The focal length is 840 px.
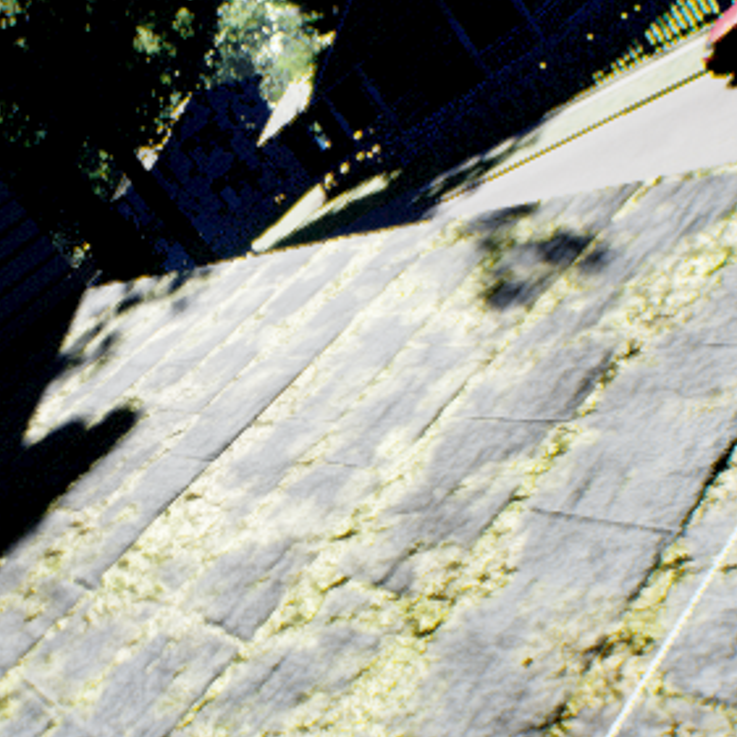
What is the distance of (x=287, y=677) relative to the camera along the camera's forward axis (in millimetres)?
1754

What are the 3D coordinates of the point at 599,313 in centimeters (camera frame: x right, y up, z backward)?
(58, 14, -244)

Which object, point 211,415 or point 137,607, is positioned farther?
point 211,415

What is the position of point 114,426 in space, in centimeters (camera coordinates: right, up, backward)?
(-109, -25, -346)

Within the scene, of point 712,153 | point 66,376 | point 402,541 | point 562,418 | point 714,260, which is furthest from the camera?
point 712,153

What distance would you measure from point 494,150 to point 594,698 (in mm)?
26096

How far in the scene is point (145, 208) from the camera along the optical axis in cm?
6451

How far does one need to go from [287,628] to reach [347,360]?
121 cm

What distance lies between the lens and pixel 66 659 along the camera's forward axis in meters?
2.16

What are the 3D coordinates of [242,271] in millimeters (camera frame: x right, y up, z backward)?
(-679, 503, -4425)

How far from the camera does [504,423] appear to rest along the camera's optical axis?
2200mm

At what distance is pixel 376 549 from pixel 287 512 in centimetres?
38

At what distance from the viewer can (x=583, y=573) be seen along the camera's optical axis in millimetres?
1678

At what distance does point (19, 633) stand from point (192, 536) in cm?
64

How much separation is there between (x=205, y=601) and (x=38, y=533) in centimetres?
115

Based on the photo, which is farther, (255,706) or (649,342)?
(649,342)

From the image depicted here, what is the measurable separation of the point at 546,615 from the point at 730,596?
292 millimetres

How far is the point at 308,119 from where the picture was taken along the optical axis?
1858 inches

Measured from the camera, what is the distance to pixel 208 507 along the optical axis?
2.51 metres

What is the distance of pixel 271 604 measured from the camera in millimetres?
1985

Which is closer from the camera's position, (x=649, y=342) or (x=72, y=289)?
(x=649, y=342)

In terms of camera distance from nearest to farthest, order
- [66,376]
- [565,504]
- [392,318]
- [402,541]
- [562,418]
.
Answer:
[565,504]
[402,541]
[562,418]
[392,318]
[66,376]

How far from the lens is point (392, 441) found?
2361 mm
